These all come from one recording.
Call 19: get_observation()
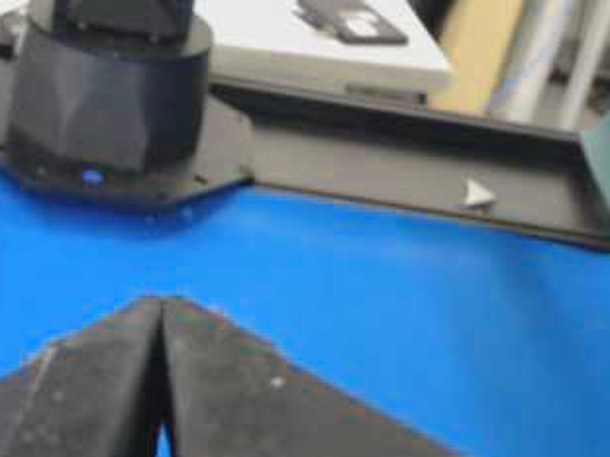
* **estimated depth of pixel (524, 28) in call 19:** 302 cm
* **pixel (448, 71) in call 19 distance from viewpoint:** 123 cm
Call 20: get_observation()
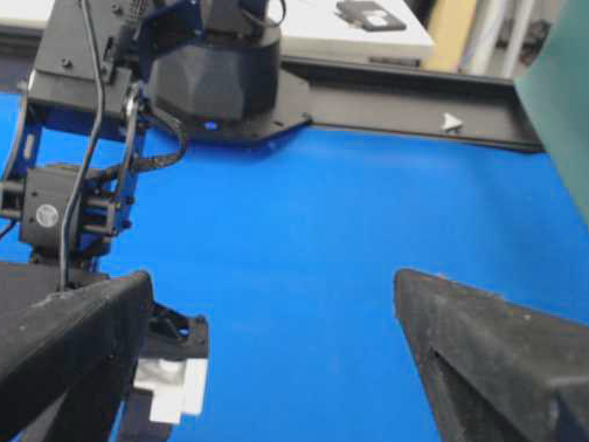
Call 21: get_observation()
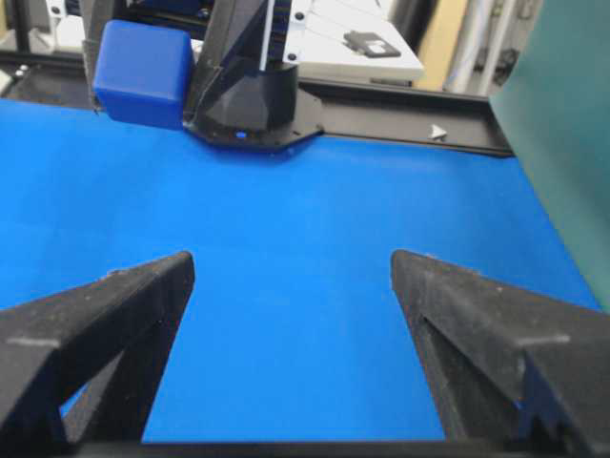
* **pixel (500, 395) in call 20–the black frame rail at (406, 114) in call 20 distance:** 77 cm
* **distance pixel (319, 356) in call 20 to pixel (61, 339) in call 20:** 43 cm
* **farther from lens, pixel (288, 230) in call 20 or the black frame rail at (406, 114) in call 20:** the black frame rail at (406, 114) in call 20
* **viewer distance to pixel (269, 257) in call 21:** 59 cm
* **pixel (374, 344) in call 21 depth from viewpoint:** 52 cm
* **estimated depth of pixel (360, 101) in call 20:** 86 cm
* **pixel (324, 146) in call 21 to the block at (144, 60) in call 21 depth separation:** 49 cm
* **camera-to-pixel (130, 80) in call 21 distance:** 28 cm
